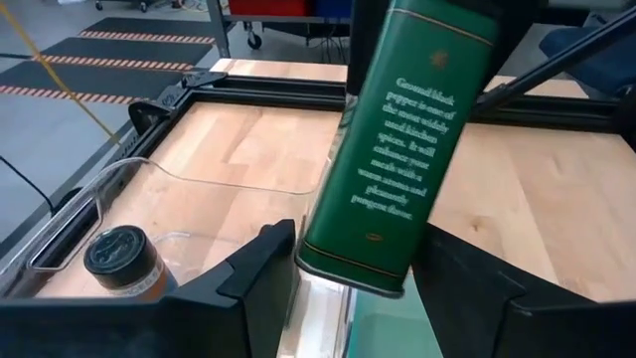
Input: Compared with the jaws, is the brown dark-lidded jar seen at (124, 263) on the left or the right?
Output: Left
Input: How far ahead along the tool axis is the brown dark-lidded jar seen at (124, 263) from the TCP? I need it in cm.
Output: 10.4 centimeters
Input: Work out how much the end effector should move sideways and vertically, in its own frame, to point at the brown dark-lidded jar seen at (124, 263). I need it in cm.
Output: Left by 15.5 centimeters and down by 8.1 centimeters
